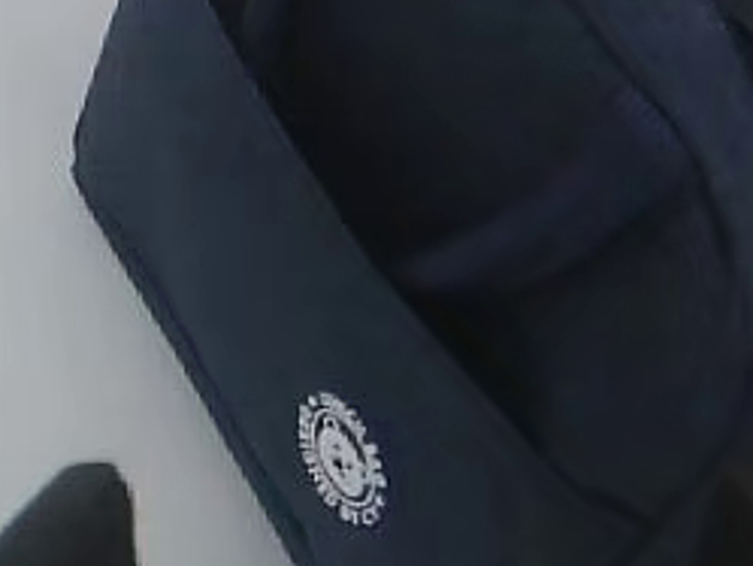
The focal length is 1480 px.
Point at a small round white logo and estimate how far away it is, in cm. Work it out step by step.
Pixel: (346, 467)
Endpoints: (309, 394), (374, 524)
Size in pixels = √((374 - 309)² + (524 - 394)²) = 145 px
Actual size ≈ 3.5 cm
Distance = focal length · actual size / size in pixels = 1480 · 3.5 / 145 = 35.7 cm
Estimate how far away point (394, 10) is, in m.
0.303
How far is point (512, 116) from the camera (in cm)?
28.5
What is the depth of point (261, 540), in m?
0.409
